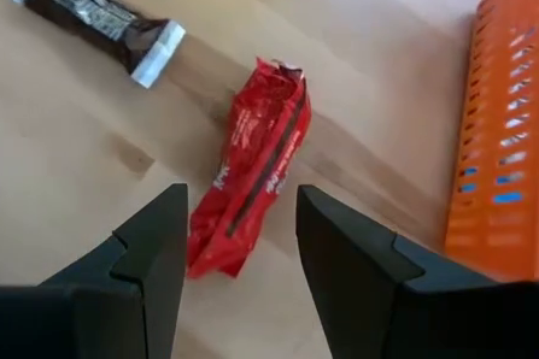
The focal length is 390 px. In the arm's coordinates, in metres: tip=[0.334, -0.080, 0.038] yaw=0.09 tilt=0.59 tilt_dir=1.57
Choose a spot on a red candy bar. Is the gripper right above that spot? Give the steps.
Red candy bar: at (251, 181)
Where the gripper would land: (239, 211)
Gap right in the image ≈ 0.004 m
Gap up in the image ≈ 0.011 m
Image right, in the arm's axes = (cos(yaw), sin(yaw)) = (cos(0.09), sin(0.09)) = (0.996, 0.090)
Image up, in the arm's axes = (-sin(yaw), cos(yaw)) = (-0.090, 0.996)
Move = gap right × image right + gap up × image up = 0.004 × (0.996, 0.090) + 0.011 × (-0.090, 0.996) = (0.003, 0.011) m
Goal = tip + move = (0.334, -0.080) + (0.003, 0.011) = (0.337, -0.069) m
Distance to move = √(0.003² + 0.011²) = 0.011 m
Lined up (within 0.02 m)? 0.011 < 0.02, so yes
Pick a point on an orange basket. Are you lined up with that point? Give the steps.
Orange basket: at (529, 119)
Where the gripper would land: (239, 211)
Gap right in the image ≈ 0.095 m
Gap up in the image ≈ 0.030 m
Image right, in the arm's axes = (cos(yaw), sin(yaw)) = (cos(0.09), sin(0.09)) = (0.996, 0.090)
Image up, in the arm's axes = (-sin(yaw), cos(yaw)) = (-0.090, 0.996)
Move = gap right × image right + gap up × image up = 0.095 × (0.996, 0.090) + 0.030 × (-0.090, 0.996) = (0.092, 0.038) m
Goal = tip + move = (0.334, -0.080) + (0.092, 0.038) = (0.426, -0.042) m
Distance to move = √(0.092² + 0.038²) = 0.100 m
Lined up (within 0.02 m)? 0.100 ≥ 0.02, so no
